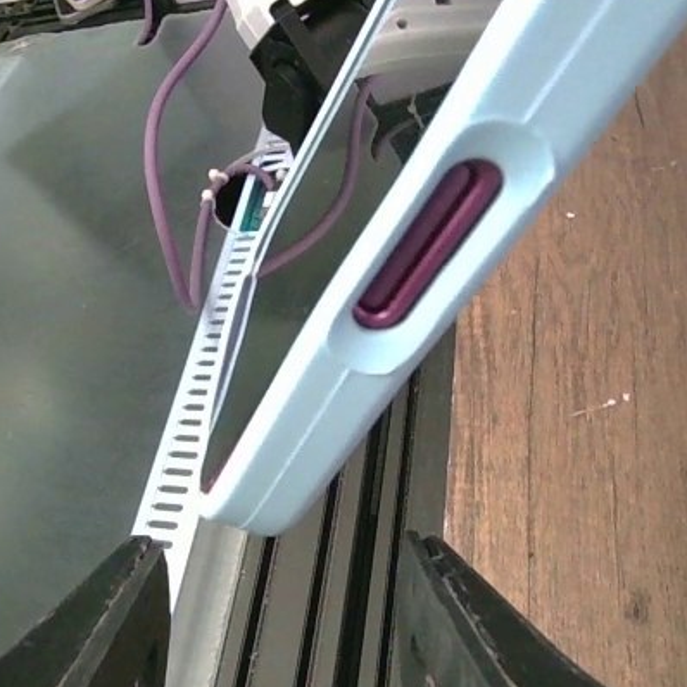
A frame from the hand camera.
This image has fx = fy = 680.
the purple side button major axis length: 2 centimeters.
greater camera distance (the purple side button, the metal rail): The metal rail.
